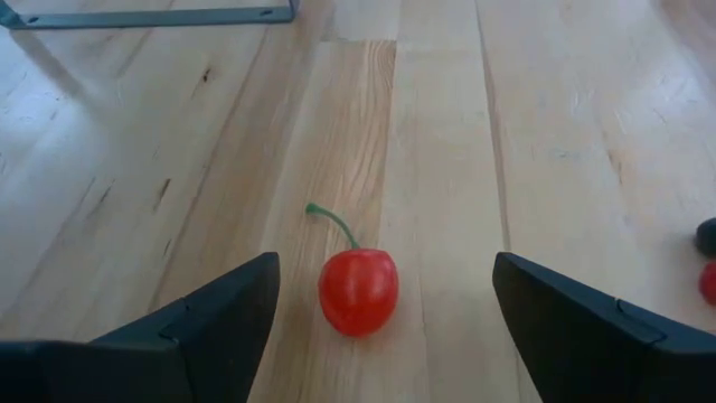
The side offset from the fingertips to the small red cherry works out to 0.4 in to the left.
